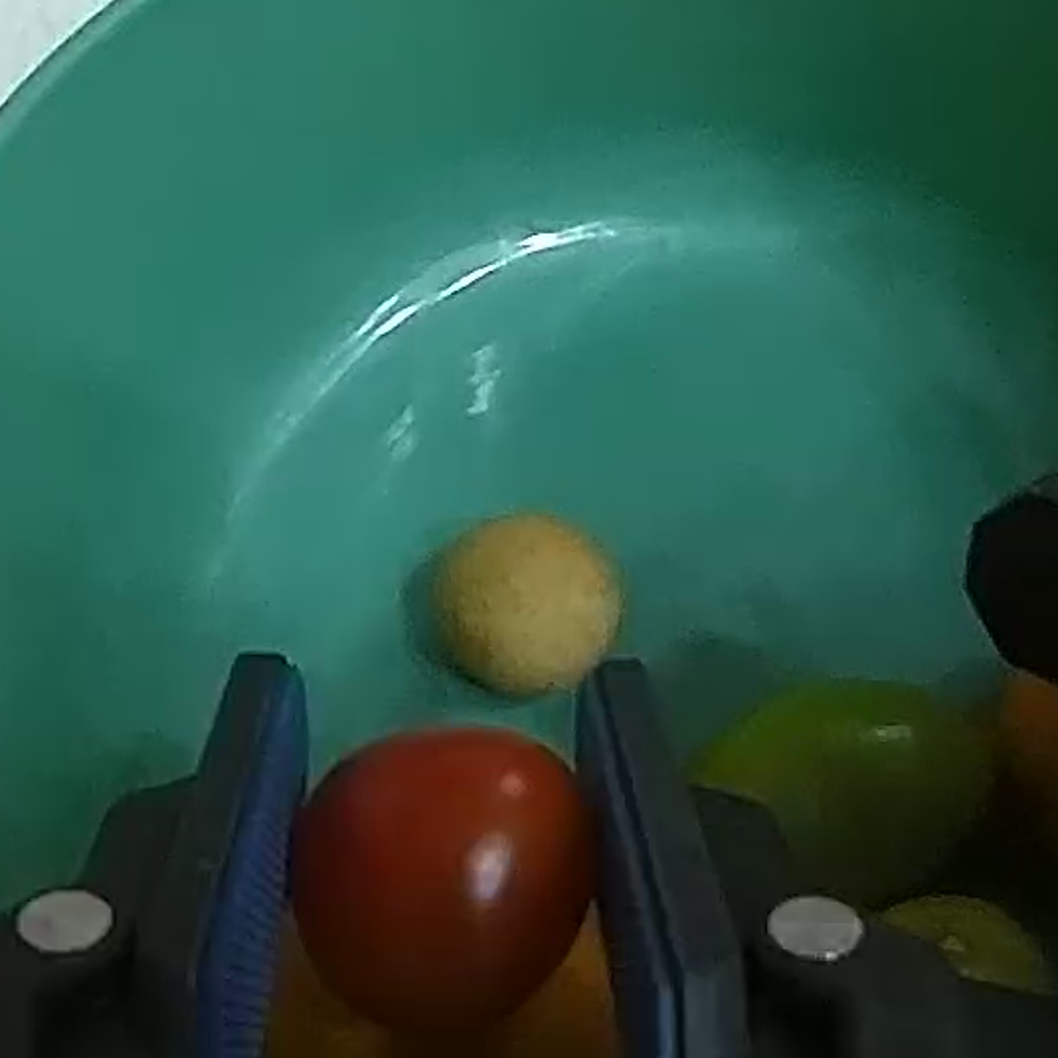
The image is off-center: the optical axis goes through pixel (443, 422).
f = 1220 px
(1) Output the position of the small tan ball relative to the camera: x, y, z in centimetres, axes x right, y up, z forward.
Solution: 1.0, -2.9, 16.6
